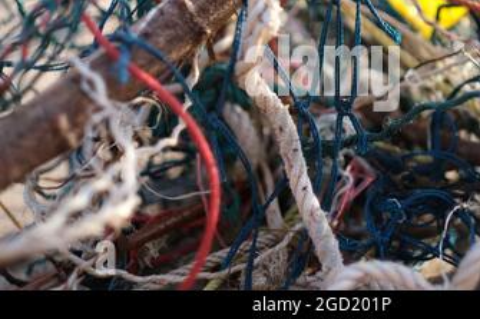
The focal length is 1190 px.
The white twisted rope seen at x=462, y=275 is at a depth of 733 millimeters.
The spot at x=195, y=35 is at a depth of 821 millimeters.
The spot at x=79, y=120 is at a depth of 747 millimeters.
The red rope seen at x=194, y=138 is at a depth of 740 millimeters.
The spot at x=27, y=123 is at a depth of 742 millimeters.
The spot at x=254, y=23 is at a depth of 760 millimeters.
